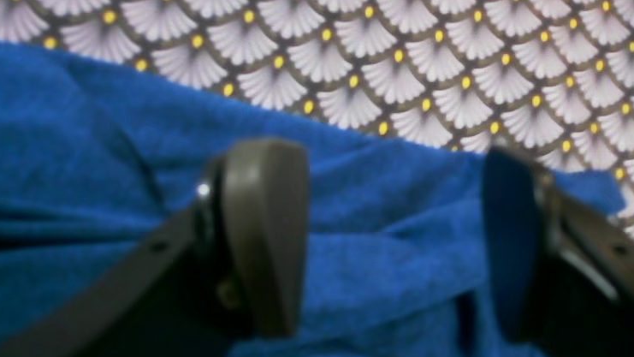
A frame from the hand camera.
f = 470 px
Q: Looking at this photo, what's the depth of pixel <17, 71>? Tell me briefly.
A: The depth is 212 mm.
Q: At what distance from the camera does pixel <88, 163> appear? Tell me briefly.
A: Roughly 206 mm.
Q: Which is closer to where the photo was taken from, pixel <382, 53> or pixel <351, 334>? Tell me briefly.
A: Pixel <351, 334> sits closer.
Q: Let me know the depth of pixel <99, 181>. Tell me briefly.
A: 205 mm from the camera.
Q: When you look at this picture and think about how far things are from the camera, which would you say is nearer, pixel <575, 236> or pixel <531, 67>? Tell me briefly.
A: Pixel <575, 236> is in front.
Q: what is distance between pixel <351, 334> and pixel <88, 163>
Tell me briefly.
A: ~127 mm
